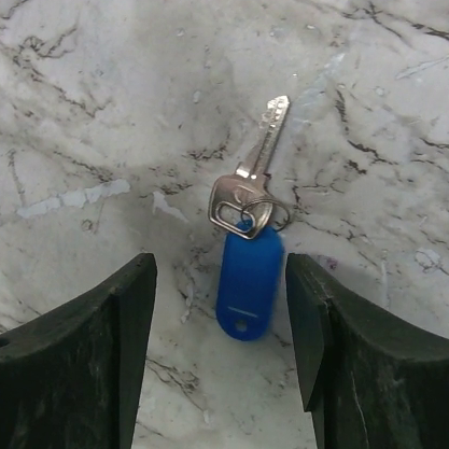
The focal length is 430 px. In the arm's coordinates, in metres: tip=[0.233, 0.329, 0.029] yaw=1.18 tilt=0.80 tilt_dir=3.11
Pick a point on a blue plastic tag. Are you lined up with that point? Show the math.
Blue plastic tag: at (251, 266)
Going straight down, the gripper lands at: (230, 254)
Gap right in the picture ≈ 0.008 m
Gap up in the picture ≈ -0.003 m
Picture right, in the arm's axes = (cos(yaw), sin(yaw)) = (cos(1.18), sin(1.18)) = (0.381, 0.925)
Picture up, in the arm's axes = (-sin(yaw), cos(yaw)) = (-0.925, 0.381)
Move = gap right * picture right + gap up * picture up = 0.008 * (0.381, 0.925) + (-0.003) * (-0.925, 0.381) = (0.006, 0.006) m
Goal = tip + move = (0.233, 0.329) + (0.006, 0.006) = (0.239, 0.335) m
Length of the move = sqrt(0.006^2 + 0.006^2) = 0.008 m
Lined up (within 0.02 m)? 0.008 < 0.02, so yes
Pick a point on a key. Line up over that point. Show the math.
Key: at (236, 191)
Going straight down, the gripper lands at: (230, 254)
Gap right in the picture ≈ 0.001 m
Gap up in the picture ≈ 0.024 m
Picture right, in the arm's axes = (cos(yaw), sin(yaw)) = (cos(1.18), sin(1.18)) = (0.381, 0.925)
Picture up, in the arm's axes = (-sin(yaw), cos(yaw)) = (-0.925, 0.381)
Move = gap right * picture right + gap up * picture up = 0.001 * (0.381, 0.925) + 0.024 * (-0.925, 0.381) = (-0.022, 0.010) m
Goal = tip + move = (0.233, 0.329) + (-0.022, 0.010) = (0.211, 0.339) m
Length of the move = sqrt((-0.022)^2 + 0.010^2) = 0.024 m
Lined up already (within 0.02 m)? 0.024 >= 0.02, so no
